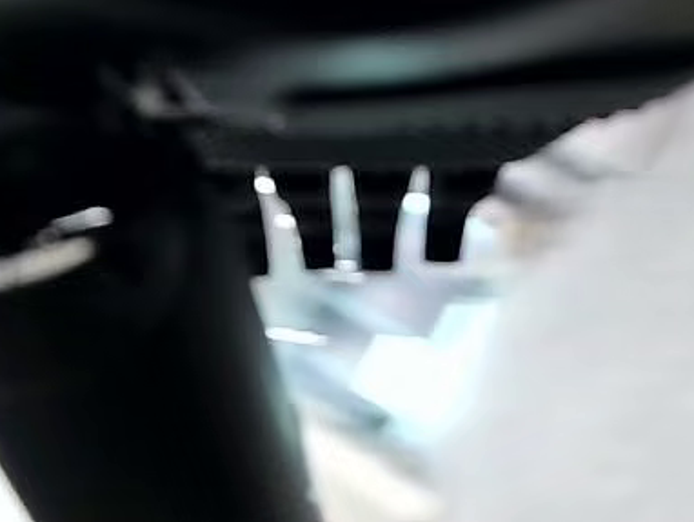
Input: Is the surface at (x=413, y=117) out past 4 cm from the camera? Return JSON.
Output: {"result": true}
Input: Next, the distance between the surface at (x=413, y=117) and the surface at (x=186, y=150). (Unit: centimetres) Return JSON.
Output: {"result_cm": 2.5}
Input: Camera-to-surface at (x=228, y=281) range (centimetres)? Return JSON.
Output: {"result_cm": 5.9}
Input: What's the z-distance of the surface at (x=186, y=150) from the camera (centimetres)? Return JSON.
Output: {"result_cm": 5.8}
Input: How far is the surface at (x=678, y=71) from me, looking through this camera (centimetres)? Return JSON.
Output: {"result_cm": 5.6}
